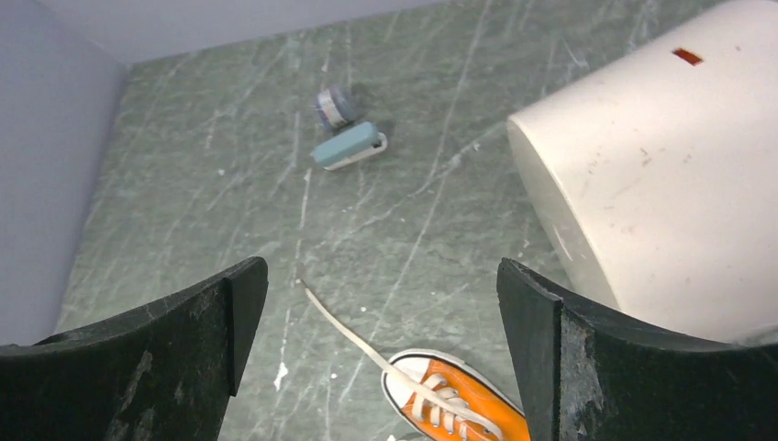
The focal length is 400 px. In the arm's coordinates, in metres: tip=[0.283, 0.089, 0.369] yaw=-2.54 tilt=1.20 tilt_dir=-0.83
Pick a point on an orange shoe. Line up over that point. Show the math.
Orange shoe: at (436, 369)
Where the gripper would land: (492, 321)
Error right in the picture ≈ -0.061 m
Error up in the picture ≈ -0.054 m
Picture right, in the arm's axes = (cos(yaw), sin(yaw)) = (cos(-2.54), sin(-2.54)) = (-0.824, -0.566)
Picture up, in the arm's axes = (-sin(yaw), cos(yaw)) = (0.566, -0.824)
Move = error right · picture right + error up · picture up = -0.061 · (-0.824, -0.566) + (-0.054) · (0.566, -0.824) = (0.020, 0.079) m
Goal = tip + move = (0.283, 0.089) + (0.020, 0.079) = (0.303, 0.168) m
Length of the move = √(0.020² + 0.079²) = 0.081 m
Already lined up (within 0.02 m)? 0.081 ≥ 0.02, so no
